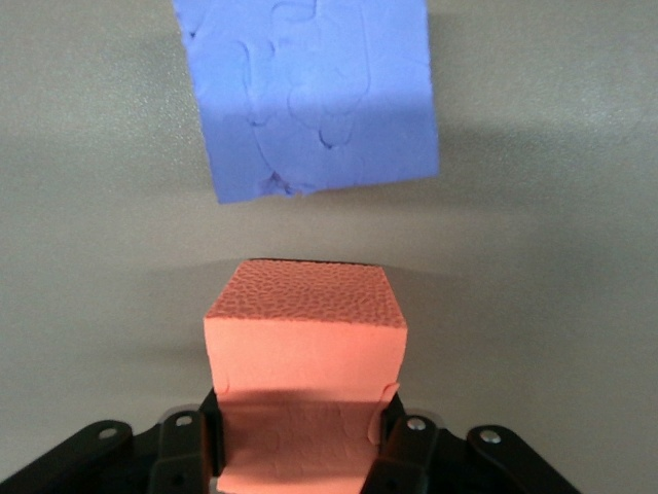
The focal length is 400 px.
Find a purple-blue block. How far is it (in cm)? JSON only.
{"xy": [314, 87], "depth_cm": 10.1}
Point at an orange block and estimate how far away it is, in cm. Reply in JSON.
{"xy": [306, 337], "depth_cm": 11.2}
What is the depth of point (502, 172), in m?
0.165
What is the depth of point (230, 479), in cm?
12.4
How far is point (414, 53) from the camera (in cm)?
10.0
